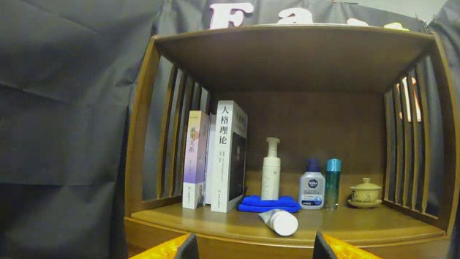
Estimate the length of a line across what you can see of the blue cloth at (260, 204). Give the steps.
Real span: about 13.0 cm
Edges: (239, 204), (298, 204)
Span in the image = 298 - 239 = 59 px
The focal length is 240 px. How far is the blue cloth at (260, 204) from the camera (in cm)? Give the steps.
Depth = focal length * real span / span in the image = 240 * 13.0 / 59 = 52.9 cm
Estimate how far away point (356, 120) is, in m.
0.672
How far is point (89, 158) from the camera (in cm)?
75.0
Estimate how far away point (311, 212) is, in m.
0.520
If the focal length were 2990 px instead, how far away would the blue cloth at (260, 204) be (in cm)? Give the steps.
Depth = focal length * real span / span in the image = 2990 * 13.0 / 59 = 658.8 cm
